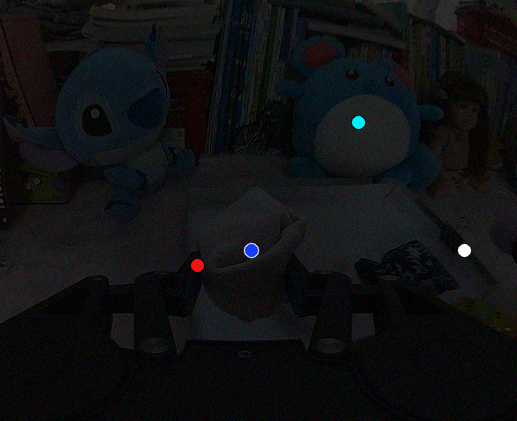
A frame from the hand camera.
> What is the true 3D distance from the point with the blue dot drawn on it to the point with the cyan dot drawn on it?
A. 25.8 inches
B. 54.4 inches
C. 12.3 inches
C. 12.3 inches
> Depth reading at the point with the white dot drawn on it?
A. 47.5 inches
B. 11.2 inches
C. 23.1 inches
B. 11.2 inches
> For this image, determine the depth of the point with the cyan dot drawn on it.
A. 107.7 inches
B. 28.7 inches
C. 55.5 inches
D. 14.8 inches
D. 14.8 inches
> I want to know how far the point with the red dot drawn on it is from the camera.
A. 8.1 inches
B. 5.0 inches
B. 5.0 inches
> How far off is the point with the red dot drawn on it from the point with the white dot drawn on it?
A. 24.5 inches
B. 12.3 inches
B. 12.3 inches
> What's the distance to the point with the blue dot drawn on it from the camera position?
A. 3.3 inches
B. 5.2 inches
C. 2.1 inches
B. 5.2 inches
